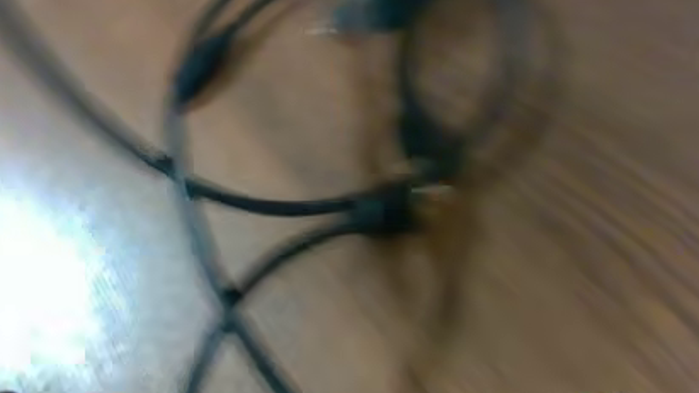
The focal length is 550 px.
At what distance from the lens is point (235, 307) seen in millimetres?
204

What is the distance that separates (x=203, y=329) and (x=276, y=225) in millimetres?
49

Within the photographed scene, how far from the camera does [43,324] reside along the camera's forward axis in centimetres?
22.0

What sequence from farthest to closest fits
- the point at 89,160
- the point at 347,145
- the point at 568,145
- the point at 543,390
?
the point at 89,160
the point at 347,145
the point at 568,145
the point at 543,390

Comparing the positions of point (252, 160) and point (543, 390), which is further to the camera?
point (252, 160)

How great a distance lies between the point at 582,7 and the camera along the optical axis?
0.23 meters

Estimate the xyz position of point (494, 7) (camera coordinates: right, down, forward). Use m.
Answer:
(0.059, -0.078, 0.241)

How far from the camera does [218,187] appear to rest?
23.1 cm

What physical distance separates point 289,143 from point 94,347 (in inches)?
4.54

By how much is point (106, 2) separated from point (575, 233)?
270mm

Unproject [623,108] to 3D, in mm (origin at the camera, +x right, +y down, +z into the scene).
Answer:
(96, -31, 207)

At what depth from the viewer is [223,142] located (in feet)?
0.79

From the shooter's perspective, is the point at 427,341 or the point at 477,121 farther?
the point at 477,121

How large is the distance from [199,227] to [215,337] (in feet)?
0.16

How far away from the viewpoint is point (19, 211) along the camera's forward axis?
0.824ft

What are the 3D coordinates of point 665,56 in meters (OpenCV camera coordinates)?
(0.113, -0.050, 0.213)

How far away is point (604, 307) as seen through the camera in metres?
0.18

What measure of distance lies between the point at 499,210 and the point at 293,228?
76 mm

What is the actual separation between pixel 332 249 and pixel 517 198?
0.223 ft

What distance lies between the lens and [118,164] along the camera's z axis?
0.25m

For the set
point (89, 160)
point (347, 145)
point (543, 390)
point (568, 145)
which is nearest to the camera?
point (543, 390)

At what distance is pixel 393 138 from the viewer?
0.729ft

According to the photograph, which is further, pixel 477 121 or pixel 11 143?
pixel 11 143
